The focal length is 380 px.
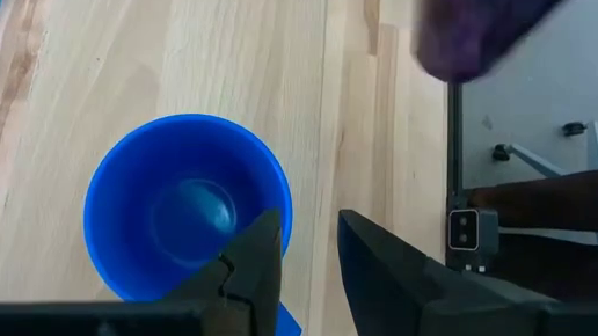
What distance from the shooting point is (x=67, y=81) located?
236mm

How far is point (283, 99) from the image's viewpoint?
0.277 m

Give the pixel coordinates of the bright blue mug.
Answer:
(187, 207)

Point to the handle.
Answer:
[287,326]

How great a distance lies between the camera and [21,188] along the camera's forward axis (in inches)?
8.59

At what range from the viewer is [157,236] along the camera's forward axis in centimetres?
22.9

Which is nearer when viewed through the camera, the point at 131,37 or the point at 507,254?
the point at 131,37

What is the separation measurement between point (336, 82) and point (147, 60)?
25.6 cm

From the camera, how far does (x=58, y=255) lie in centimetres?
21.8

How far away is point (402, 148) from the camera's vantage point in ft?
1.517

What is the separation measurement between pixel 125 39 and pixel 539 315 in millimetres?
279

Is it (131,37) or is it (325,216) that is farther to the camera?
(325,216)

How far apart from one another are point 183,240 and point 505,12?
22.5 cm

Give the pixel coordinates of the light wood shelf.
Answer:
[192,51]

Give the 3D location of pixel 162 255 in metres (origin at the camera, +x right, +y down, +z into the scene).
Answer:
(-0.084, 0.054, 0.226)

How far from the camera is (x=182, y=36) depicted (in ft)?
0.867

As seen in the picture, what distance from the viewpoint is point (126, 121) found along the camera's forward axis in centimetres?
24.2

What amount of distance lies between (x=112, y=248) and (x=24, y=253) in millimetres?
96

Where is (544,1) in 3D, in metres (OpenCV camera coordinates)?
(0.125, -0.085, 0.196)

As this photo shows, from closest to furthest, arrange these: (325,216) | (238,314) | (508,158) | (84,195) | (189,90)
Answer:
(238,314)
(84,195)
(189,90)
(325,216)
(508,158)
